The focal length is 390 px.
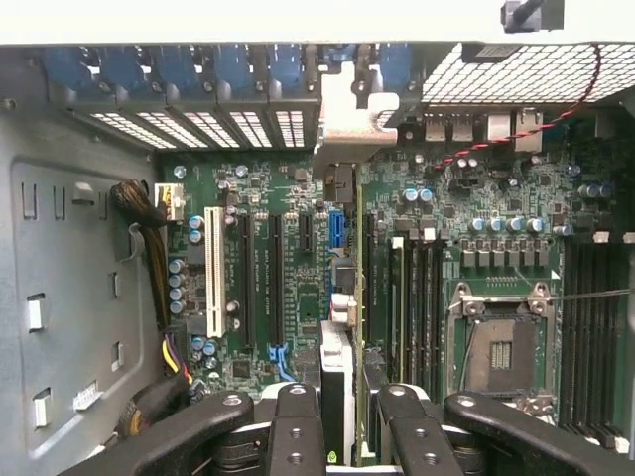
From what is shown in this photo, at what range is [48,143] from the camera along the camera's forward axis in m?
0.156

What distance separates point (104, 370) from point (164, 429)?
0.138 metres

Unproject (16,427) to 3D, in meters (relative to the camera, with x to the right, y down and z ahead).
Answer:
(-0.108, 0.067, 0.139)

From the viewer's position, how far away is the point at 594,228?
0.267m

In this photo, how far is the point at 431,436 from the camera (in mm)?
82

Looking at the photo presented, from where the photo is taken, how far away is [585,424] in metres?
0.274

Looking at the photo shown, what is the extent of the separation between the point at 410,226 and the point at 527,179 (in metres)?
0.089

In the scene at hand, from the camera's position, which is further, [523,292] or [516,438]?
[523,292]

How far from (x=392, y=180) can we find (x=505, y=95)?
0.275ft

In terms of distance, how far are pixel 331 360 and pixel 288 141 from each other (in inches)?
5.67

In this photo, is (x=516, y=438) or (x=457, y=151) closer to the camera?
(x=516, y=438)

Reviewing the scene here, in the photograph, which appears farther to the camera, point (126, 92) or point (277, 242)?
point (277, 242)

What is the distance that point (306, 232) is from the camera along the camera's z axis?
0.846 ft

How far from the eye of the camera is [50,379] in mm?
156

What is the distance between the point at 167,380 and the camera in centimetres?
21.3

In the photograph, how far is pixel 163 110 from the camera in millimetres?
165

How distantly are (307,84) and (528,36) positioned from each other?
7.8 cm

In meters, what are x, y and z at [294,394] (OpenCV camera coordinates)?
(-0.006, 0.042, 0.107)

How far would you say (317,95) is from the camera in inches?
6.13

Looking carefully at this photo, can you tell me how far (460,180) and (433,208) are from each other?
0.025m

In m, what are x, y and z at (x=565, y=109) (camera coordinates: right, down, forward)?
(0.154, -0.083, 0.239)

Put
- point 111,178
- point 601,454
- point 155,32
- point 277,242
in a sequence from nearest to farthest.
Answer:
point 601,454
point 155,32
point 111,178
point 277,242

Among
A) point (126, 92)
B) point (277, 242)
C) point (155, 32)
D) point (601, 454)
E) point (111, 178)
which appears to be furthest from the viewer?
point (277, 242)
